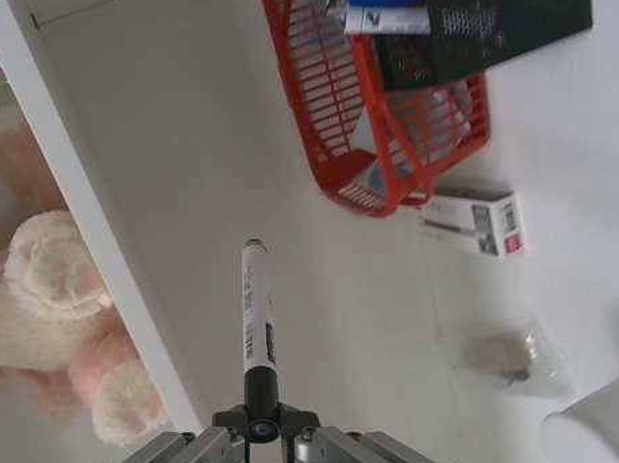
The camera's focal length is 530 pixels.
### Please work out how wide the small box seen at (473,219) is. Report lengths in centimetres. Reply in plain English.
About 6.1 cm, judging by the image.

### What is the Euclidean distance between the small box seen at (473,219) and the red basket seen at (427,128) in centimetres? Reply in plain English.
Looks like 11.6 cm.

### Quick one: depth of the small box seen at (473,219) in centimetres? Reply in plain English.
The small box seen at (473,219) sits about 49.7 cm away.

